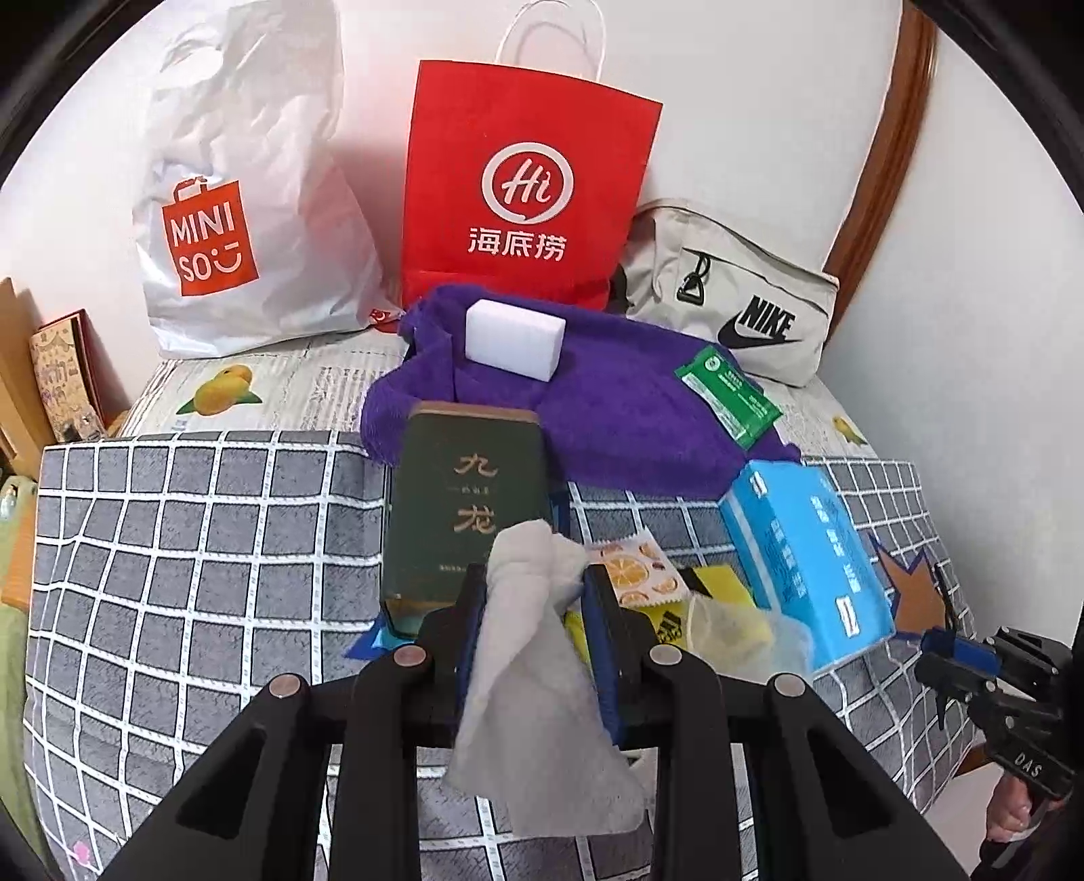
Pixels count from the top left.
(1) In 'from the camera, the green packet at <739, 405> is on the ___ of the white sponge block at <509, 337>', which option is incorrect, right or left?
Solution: Left.
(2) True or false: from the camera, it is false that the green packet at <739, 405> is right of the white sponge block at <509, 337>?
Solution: False.
